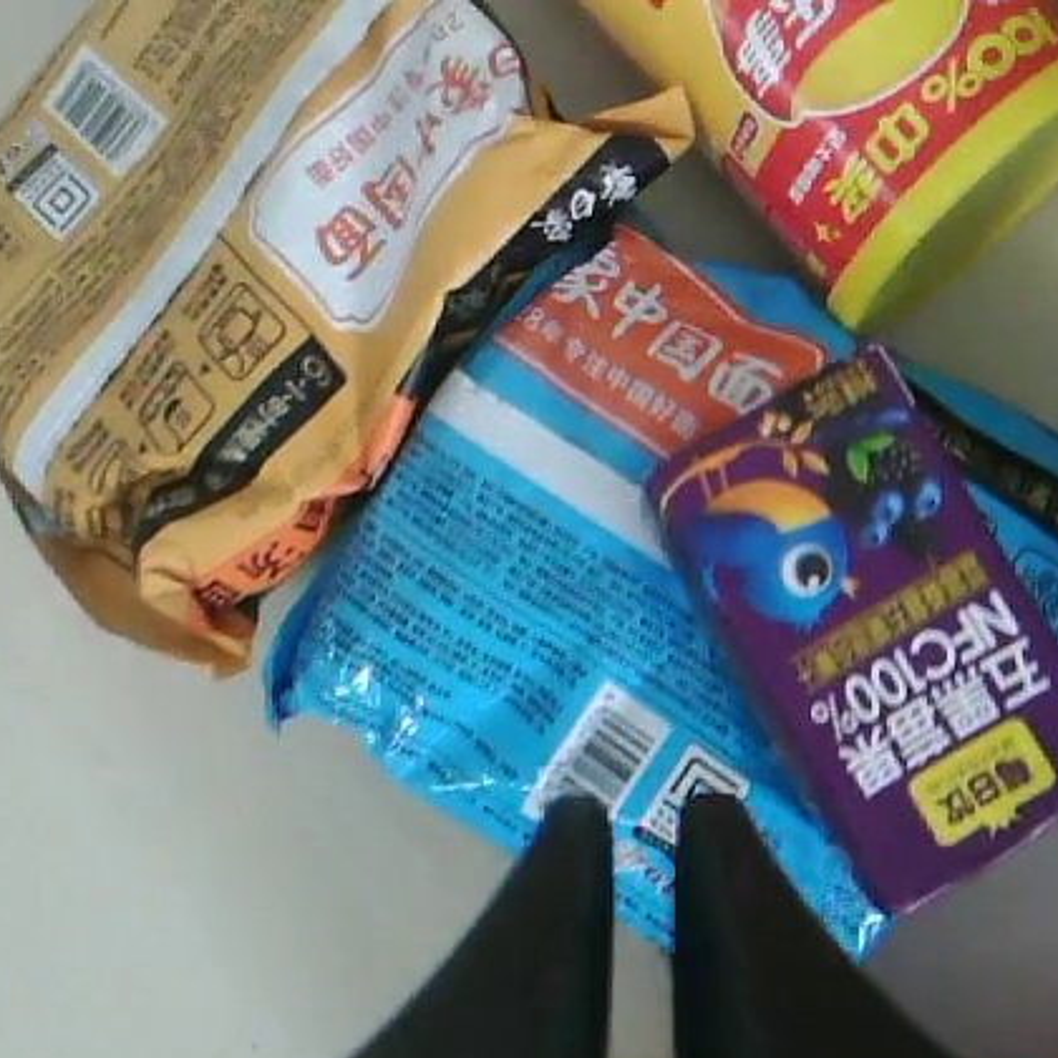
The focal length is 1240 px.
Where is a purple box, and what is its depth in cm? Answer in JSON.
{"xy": [885, 618], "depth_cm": 21.4}
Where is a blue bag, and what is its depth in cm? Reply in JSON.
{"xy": [502, 653], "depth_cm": 24.9}
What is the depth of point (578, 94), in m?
0.305
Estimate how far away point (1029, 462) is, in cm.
24.7
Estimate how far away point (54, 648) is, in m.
0.319
